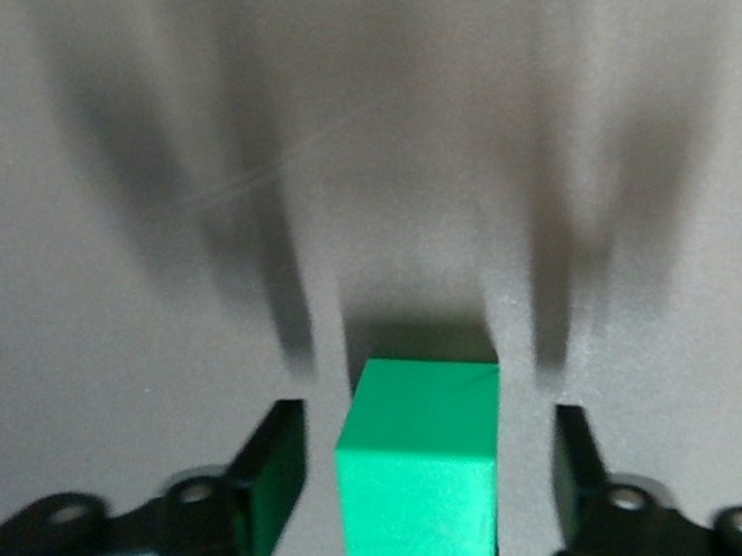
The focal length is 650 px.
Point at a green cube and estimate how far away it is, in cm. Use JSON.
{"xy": [417, 444], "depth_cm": 13.6}
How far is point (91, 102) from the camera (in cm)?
14.0
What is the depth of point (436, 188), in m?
0.145
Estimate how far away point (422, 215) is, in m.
0.148
